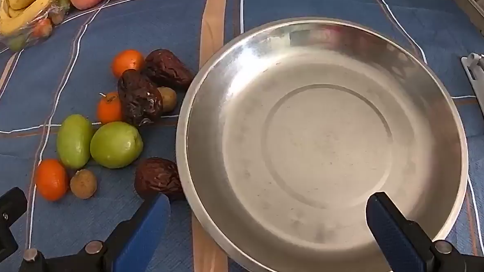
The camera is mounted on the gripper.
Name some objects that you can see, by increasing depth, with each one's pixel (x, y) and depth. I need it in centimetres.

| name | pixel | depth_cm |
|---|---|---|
| dried red date | [154, 176] | 16.3 |
| small brown longan | [83, 185] | 16.5 |
| green jujube fruit | [115, 145] | 17.3 |
| green jujube fruit | [75, 134] | 17.5 |
| dried red date | [141, 101] | 17.8 |
| small orange citrus fruit | [109, 109] | 19.0 |
| small brown longan | [169, 96] | 20.9 |
| dried red date | [162, 66] | 21.3 |
| small orange citrus fruit | [128, 59] | 22.0 |

